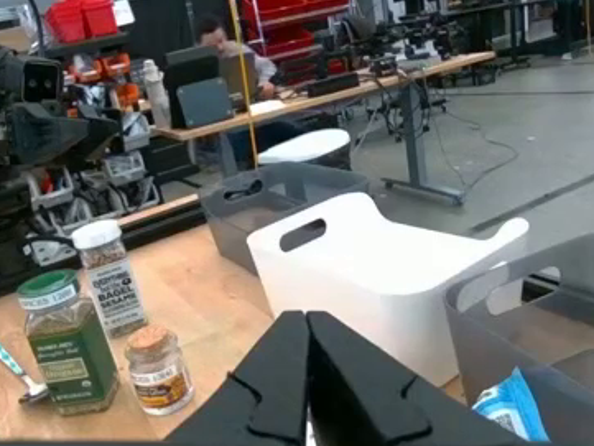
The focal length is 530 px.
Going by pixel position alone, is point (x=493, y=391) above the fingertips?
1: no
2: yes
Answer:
1
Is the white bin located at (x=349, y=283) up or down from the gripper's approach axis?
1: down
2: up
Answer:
1
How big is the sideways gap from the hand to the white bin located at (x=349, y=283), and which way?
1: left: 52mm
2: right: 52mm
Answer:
2
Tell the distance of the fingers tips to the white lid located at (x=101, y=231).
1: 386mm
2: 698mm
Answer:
1
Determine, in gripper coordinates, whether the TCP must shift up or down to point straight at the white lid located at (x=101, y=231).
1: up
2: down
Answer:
2
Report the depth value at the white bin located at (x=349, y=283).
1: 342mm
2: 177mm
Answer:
1
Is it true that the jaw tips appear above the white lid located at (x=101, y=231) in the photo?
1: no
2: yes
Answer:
1
